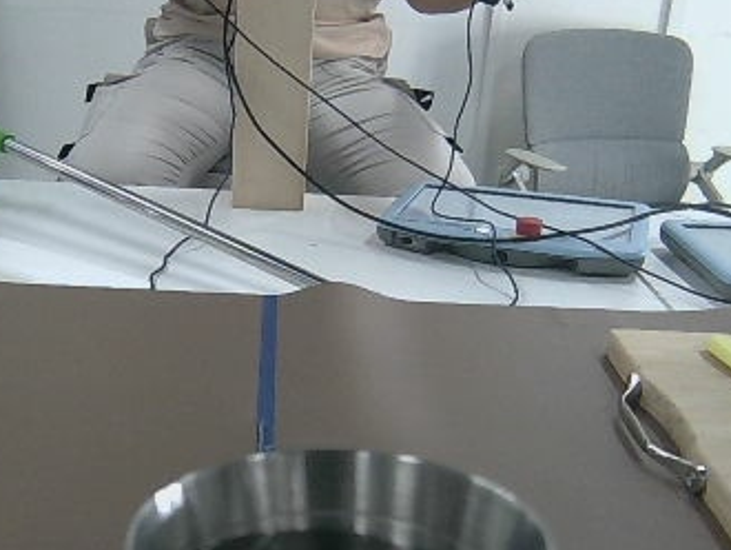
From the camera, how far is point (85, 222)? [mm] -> Roughly 1210 mm from the viewpoint.
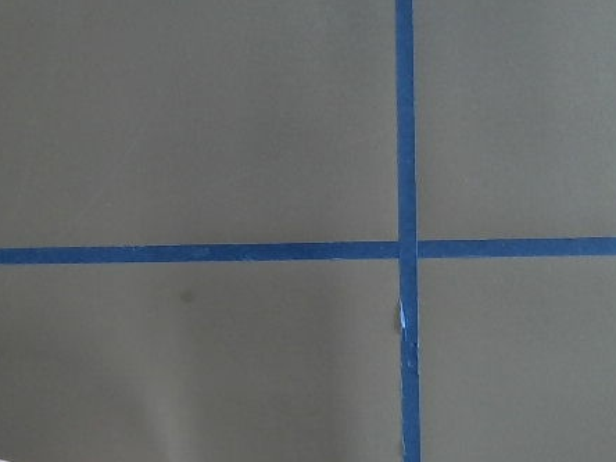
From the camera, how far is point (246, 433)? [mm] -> Roughly 373 mm from the viewpoint.
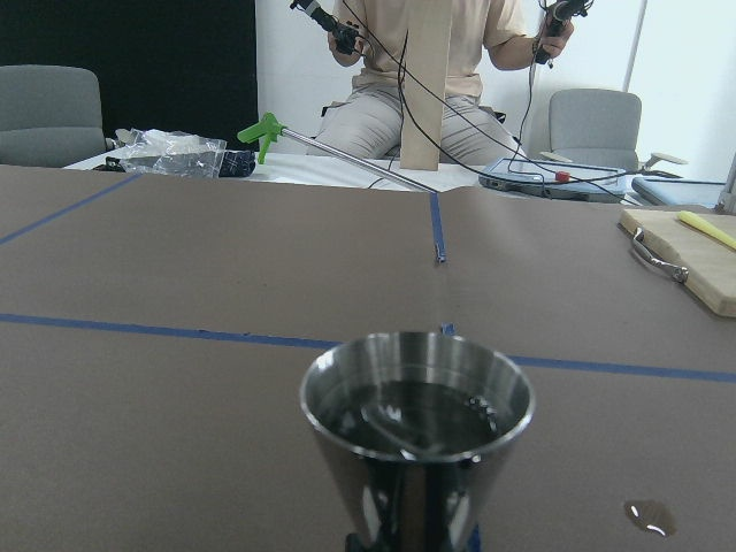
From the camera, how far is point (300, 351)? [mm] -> Roughly 345 mm from the viewpoint.
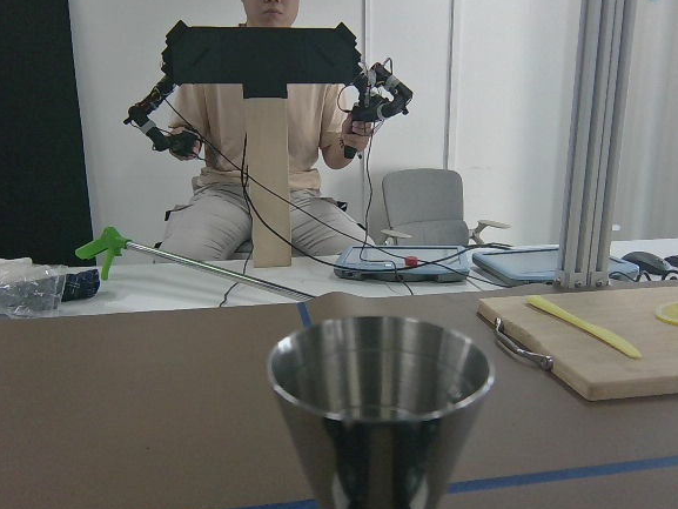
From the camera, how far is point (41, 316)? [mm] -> Roughly 930 mm from the viewpoint.
